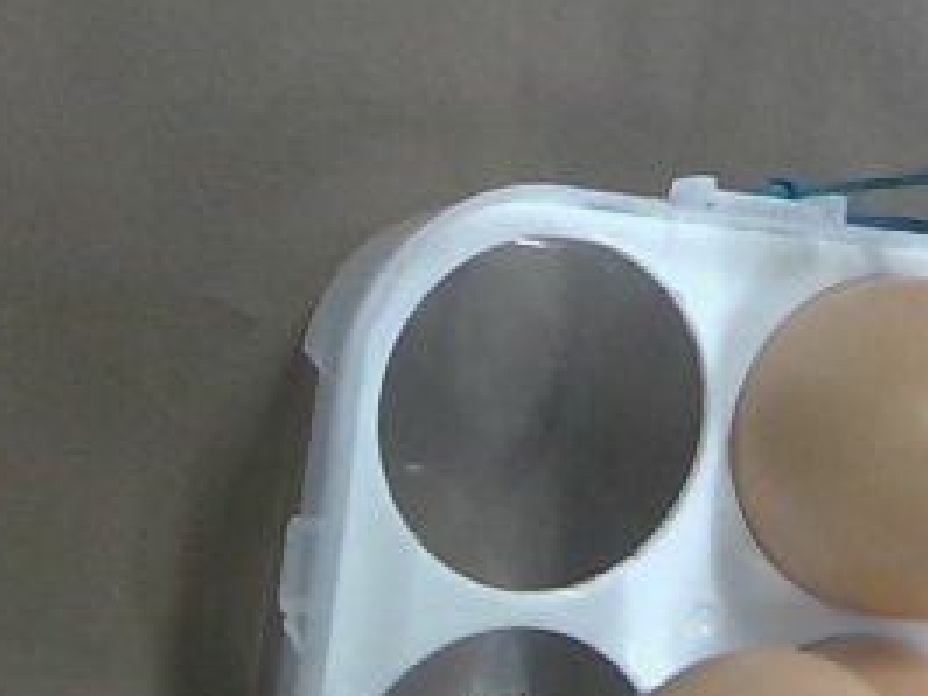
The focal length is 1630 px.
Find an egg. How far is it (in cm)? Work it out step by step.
Position in the image: (922, 435)
Edges: (926, 281), (926, 617)
Size in pixels = 617 − 281 = 336 px
True size ≈ 4.0 cm
Distance from the camera = focal length × true size ÷ size in pixels = 1630 × 4.0 ÷ 336 = 19.4 cm
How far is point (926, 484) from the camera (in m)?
0.191
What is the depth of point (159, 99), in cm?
21.1
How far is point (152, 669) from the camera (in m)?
0.206
